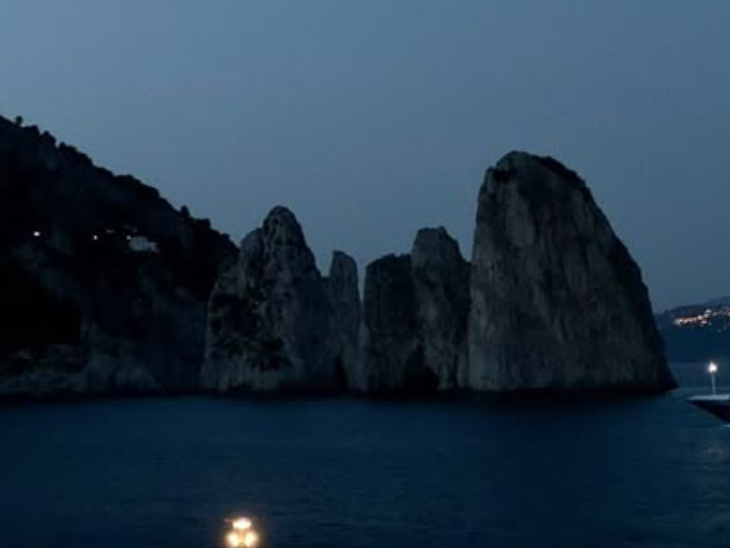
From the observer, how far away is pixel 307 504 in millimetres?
77747

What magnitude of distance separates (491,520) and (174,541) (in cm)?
1798

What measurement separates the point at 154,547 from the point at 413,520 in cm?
1591

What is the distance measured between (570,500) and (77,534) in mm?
30272

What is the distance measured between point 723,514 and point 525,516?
10.5 metres

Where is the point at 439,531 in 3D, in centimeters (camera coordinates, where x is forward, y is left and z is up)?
(6512, -387, -1333)

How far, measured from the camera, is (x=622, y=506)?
2924 inches

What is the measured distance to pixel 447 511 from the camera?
73.3 meters

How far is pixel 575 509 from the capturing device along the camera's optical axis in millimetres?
73192

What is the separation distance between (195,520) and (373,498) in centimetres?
1347

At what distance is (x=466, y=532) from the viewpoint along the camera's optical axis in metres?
64.4

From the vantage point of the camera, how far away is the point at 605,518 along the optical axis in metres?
69.1

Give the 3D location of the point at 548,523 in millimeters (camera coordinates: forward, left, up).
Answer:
(67339, -9756, -13328)

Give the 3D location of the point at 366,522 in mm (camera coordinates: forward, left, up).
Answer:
(68929, -95, -13664)

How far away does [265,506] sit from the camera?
77.7 meters

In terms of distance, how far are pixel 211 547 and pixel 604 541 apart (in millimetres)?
18849

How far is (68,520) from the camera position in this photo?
70338 mm

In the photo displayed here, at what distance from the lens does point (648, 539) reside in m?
61.2
